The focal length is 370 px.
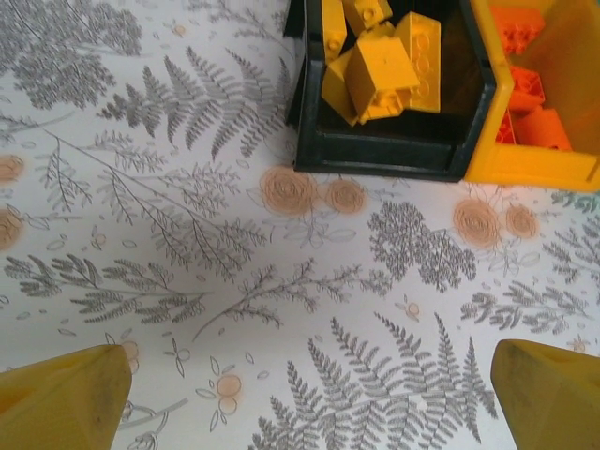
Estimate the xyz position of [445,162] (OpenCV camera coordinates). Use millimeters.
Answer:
(96, -43, 246)

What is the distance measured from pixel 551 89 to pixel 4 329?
1.404ft

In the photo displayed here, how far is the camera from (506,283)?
10.44 inches

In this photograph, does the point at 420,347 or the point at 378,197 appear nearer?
the point at 420,347

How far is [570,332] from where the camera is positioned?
0.262 metres

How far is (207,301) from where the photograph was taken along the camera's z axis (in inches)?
8.50

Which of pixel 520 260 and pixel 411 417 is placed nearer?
pixel 411 417

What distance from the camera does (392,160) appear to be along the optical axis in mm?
239

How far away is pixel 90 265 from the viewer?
0.209 metres

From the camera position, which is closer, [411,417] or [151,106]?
[411,417]

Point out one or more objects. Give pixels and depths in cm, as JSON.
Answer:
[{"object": "yellow-orange bin", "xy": [525, 164], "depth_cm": 25.6}, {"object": "black bin", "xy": [384, 150], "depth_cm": 23.5}]

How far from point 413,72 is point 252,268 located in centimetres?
16.1

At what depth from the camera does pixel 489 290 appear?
0.853 ft

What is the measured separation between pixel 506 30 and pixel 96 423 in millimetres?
381

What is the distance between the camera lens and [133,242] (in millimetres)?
219

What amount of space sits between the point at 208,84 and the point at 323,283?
0.560 ft

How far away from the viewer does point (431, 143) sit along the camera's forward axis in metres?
0.238

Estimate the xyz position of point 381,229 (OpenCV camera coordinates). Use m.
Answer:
(0.055, 0.003, 0.259)
